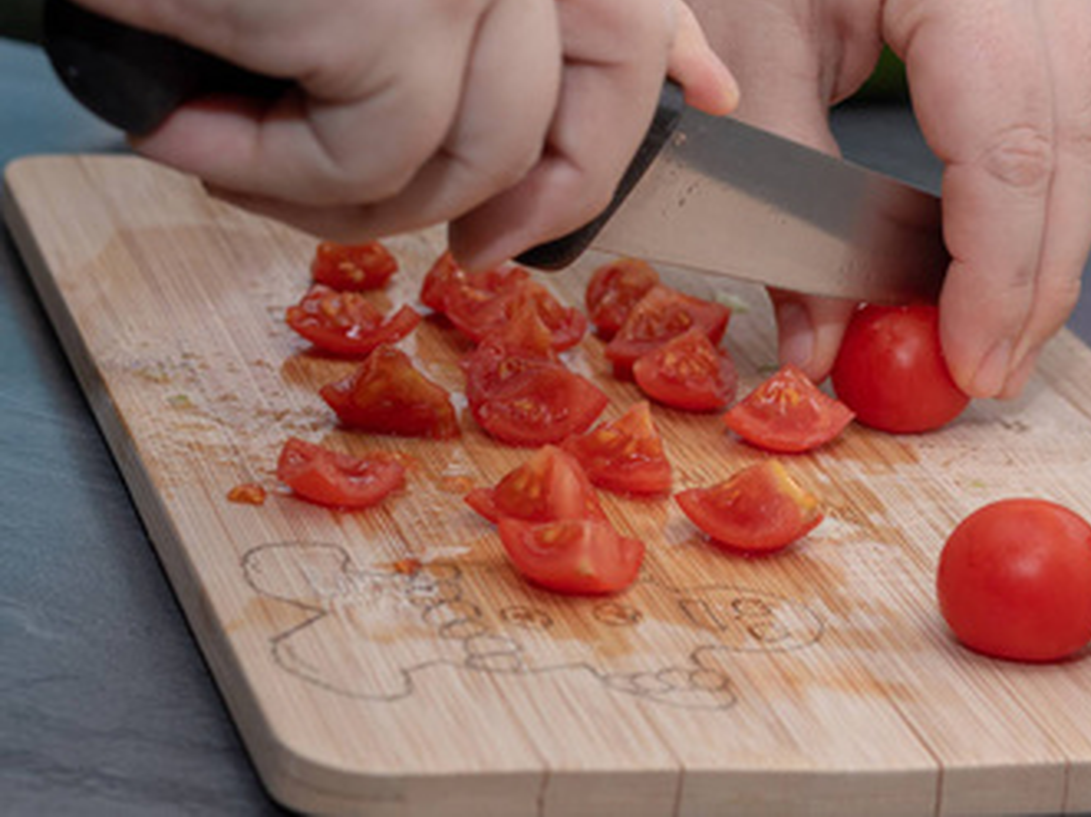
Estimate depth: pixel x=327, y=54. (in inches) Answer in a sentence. From where the picture was taken, pixel x=327, y=54 is about 17.8 inches away.
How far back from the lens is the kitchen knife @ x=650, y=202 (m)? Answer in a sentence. Measured from the camera, the kitchen knife @ x=650, y=202 is 0.576 meters away.
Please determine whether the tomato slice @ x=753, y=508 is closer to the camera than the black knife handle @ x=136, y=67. No
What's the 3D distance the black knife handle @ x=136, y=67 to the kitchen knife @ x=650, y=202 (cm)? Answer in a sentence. The straight-line distance between the black knife handle @ x=136, y=67 and the kitchen knife @ x=650, y=202 is 13.5 centimeters.
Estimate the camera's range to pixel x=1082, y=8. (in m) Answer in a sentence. Along the camera's viewing axis, pixel x=1082, y=8 is 0.617 meters out.
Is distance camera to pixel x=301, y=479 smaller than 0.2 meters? No
